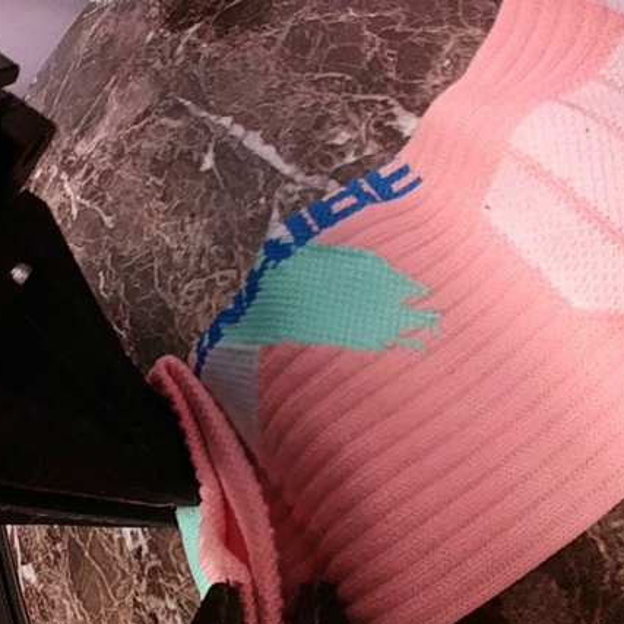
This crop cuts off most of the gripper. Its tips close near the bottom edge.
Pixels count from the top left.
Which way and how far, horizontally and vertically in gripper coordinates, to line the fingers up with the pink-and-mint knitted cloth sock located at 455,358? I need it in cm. right 3.3 cm, up 4.9 cm
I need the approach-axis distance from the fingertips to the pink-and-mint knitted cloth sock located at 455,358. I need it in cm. 1.6 cm
